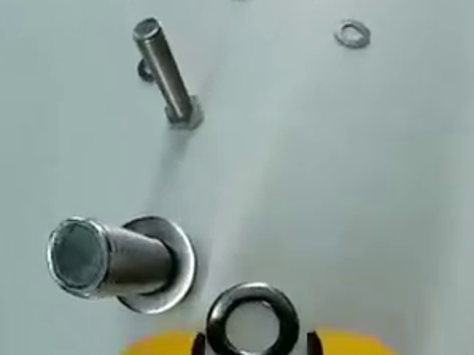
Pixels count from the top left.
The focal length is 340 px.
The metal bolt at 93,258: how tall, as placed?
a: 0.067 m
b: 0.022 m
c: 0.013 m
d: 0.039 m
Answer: a
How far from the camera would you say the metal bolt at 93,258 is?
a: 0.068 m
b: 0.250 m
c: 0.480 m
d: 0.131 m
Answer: a
